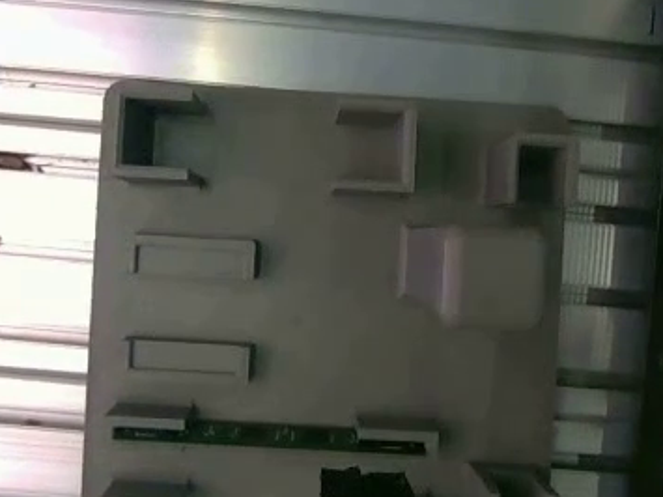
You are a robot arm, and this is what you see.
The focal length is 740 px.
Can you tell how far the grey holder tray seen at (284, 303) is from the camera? 342 mm
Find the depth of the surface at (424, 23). 349 mm
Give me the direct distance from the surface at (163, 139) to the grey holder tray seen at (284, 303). 94 mm
